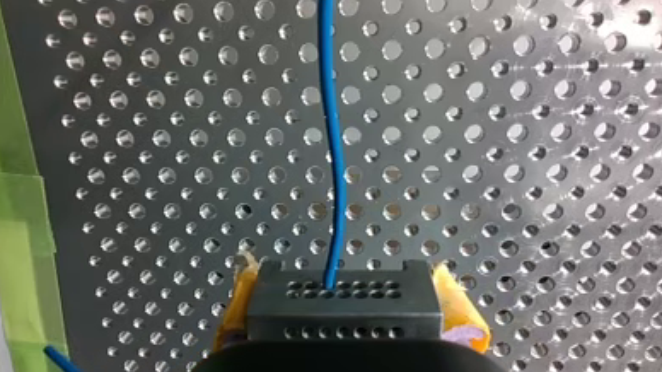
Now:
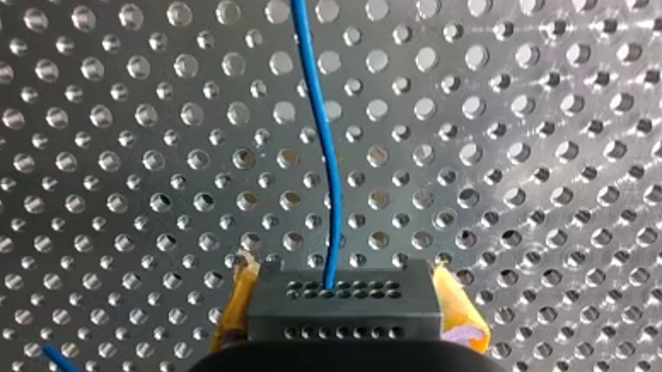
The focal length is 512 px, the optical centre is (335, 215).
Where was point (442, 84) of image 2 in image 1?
[489, 113]
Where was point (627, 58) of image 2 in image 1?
[653, 92]
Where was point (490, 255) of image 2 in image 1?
[529, 263]
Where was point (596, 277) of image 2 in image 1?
[626, 285]
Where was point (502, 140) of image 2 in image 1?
[541, 162]
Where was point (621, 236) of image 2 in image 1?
[649, 248]
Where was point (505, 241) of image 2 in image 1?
[543, 251]
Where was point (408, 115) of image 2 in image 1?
[458, 139]
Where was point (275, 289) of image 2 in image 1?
on the gripper
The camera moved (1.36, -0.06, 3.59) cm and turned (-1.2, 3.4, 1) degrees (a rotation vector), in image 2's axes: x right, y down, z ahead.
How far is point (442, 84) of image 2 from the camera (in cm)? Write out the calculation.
Match in image 1: (489, 113)
Lens distortion: small
Corrected for the turn = (489, 113) rotated by (1.2, -3.4, -1) degrees = (455, 101)
Shift in y = 101 − 84 = 17 px
Pixels from centre = 101 − 215 = -114 px
Depth = (focal length × move down − pixels from centre × move ahead) ÷ shift = (512 × (-0.06) − (-114) × 3.59) ÷ 17 = (-30.72 − (-409.26)) ÷ 17 = 378.54 ÷ 17 = 22.3 cm
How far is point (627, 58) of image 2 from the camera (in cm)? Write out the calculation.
Match in image 1: (653, 92)
Lens distortion: small
Corrected for the turn = (653, 92) rotated by (1.2, -3.4, -1) degrees = (612, 80)
Shift in y = 80 − 58 = 22 px
Pixels from centre = 80 − 215 = -135 px
Depth = (focal length × move down − pixels from centre × move ahead) ÷ shift = (512 × (-0.06) − (-135) × 3.59) ÷ 22 = (-30.72 − (-484.65)) ÷ 22 = 453.93 ÷ 22 = 20.6 cm
